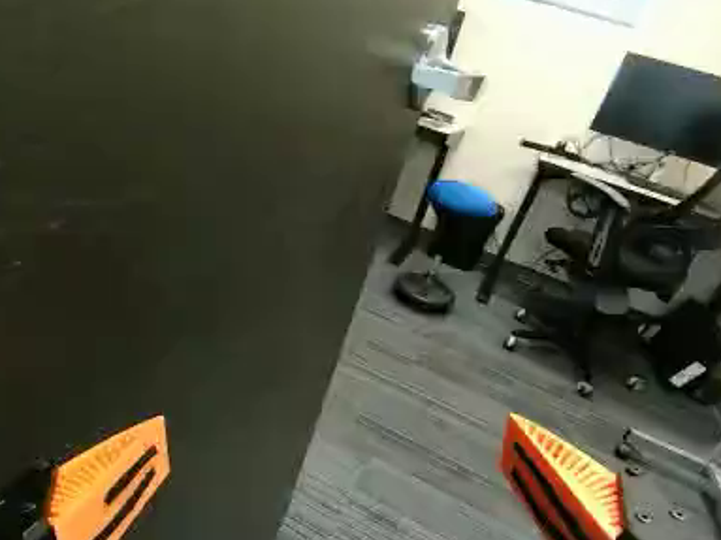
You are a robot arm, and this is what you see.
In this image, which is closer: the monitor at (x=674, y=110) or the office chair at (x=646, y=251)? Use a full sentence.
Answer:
Between the monitor at (x=674, y=110) and the office chair at (x=646, y=251), the lens is nearest to the office chair.
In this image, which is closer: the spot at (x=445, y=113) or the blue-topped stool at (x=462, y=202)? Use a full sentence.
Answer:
Between the spot at (x=445, y=113) and the blue-topped stool at (x=462, y=202), the lens is nearest to the blue-topped stool at (x=462, y=202).
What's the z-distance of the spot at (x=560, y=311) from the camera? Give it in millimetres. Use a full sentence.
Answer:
Looking through the camera, the spot at (x=560, y=311) is about 2476 millimetres away.
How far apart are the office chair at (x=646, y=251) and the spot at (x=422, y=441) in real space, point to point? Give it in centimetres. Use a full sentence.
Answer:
Between the office chair at (x=646, y=251) and the spot at (x=422, y=441), the distance is 119.7 centimetres.
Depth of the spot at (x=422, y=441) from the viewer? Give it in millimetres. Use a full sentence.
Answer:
Relative to the camera, the spot at (x=422, y=441) sits at a depth of 1416 millimetres.
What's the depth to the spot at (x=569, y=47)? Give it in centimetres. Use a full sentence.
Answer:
The spot at (x=569, y=47) sits 252.6 centimetres from the camera.
